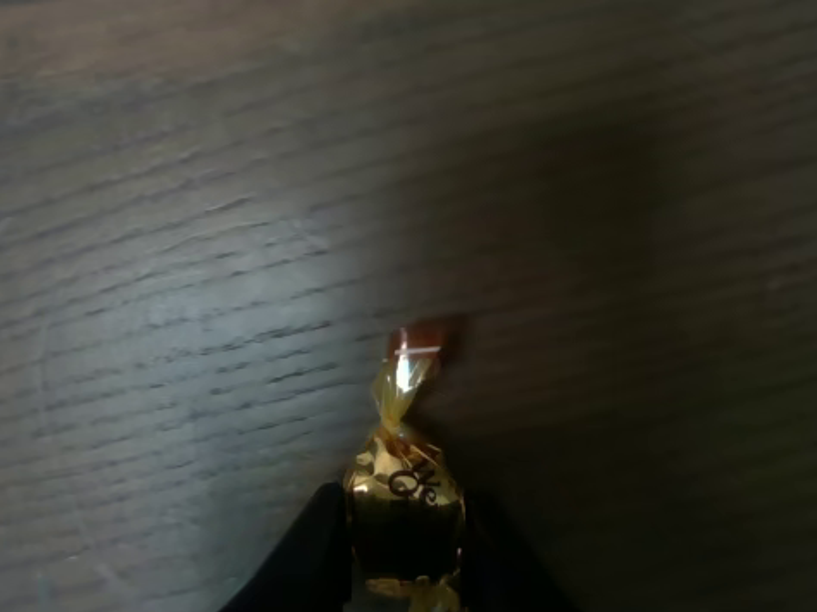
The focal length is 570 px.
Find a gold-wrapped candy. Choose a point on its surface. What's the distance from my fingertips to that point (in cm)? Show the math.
Where the fingertips would meet: at (419, 489), depth ≈ 9.9 cm
Gold-wrapped candy: at (399, 483), depth ≈ 8.9 cm
Ahead = object depth − fingertip depth = 8.9 − 9.9 = -1.0 cm
Right of the fingertips ≈ -0.3 cm
Down from the fingertips ≈ -0.4 cm
Straight-line distance = √(ahead² + right² + down²) = √((-1.0)² + (-0.3)² + (-0.4)²) = 1.1 cm
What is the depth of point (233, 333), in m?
0.10
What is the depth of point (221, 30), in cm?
9.6
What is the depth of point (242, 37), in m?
0.10
